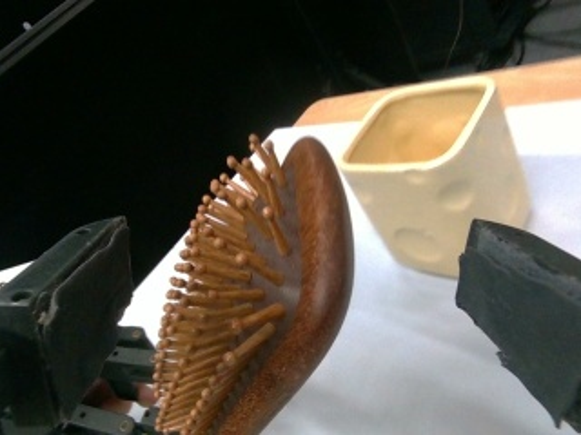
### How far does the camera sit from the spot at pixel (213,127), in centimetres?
128.1 cm

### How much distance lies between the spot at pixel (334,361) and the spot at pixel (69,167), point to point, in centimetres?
97.5 cm

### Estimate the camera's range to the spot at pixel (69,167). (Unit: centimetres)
99.9 cm

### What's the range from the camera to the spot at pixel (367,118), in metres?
0.279 m

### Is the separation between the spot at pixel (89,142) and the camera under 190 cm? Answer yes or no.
Yes

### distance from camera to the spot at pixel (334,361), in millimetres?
288 mm

